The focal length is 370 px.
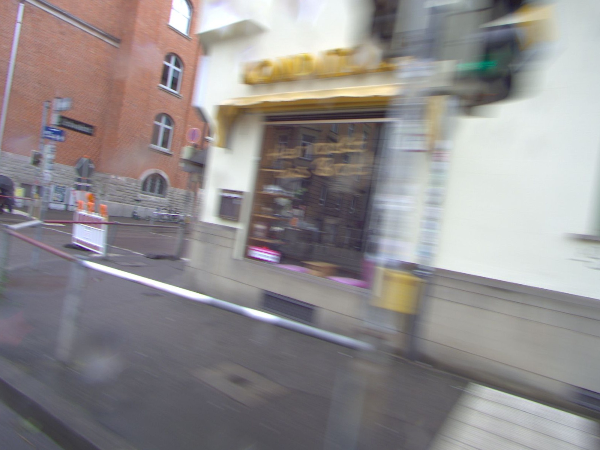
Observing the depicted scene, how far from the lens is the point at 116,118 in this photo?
999 inches

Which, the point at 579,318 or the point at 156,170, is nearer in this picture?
the point at 579,318

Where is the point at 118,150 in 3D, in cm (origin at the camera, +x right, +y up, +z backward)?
(-1188, 469, -2514)

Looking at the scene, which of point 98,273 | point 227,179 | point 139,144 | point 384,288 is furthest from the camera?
point 139,144

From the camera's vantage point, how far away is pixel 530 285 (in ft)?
11.6

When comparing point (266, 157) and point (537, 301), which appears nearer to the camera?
point (537, 301)

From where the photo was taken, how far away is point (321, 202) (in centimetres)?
1111

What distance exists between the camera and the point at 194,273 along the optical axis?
20.9 ft

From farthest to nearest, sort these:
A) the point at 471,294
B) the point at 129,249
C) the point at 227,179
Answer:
the point at 129,249 → the point at 227,179 → the point at 471,294

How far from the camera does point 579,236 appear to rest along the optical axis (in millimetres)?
3278

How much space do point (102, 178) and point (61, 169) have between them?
2.29 metres

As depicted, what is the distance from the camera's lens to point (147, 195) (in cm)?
2712

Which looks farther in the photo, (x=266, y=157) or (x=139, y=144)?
(x=139, y=144)

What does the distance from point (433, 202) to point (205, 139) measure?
2844 cm

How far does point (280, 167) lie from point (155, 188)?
28.8 metres

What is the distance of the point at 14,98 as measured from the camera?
22.0 metres

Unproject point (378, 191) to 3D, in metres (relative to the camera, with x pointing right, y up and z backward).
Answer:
(1.05, 0.43, -4.86)

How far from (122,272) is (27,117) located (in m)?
20.4

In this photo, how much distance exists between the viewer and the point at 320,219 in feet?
29.3

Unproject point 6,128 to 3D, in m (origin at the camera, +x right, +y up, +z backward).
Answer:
(-16.45, 5.22, -21.93)

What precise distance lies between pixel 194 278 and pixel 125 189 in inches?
864

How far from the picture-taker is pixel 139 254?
1161 centimetres

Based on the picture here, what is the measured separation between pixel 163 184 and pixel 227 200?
79.0 ft
